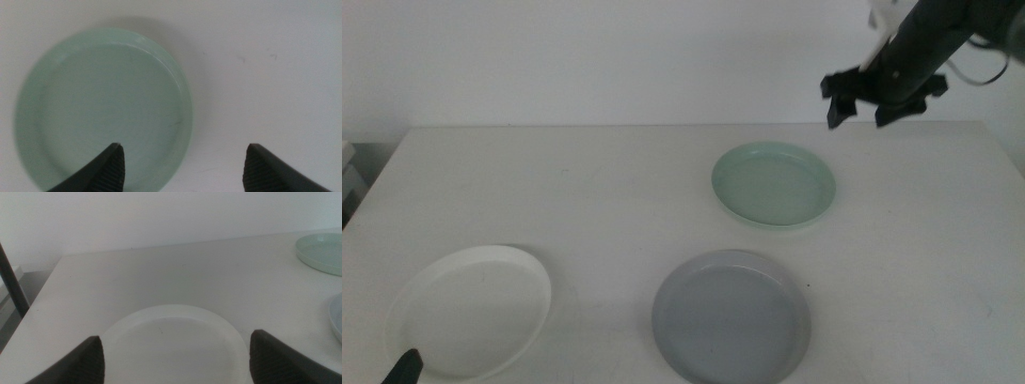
Q1. How far must the fingertips go to be at the pale mint green bowl near (101, 106)? Answer in cm. Round it. Don't use digits.
A1. Sixteen centimetres.

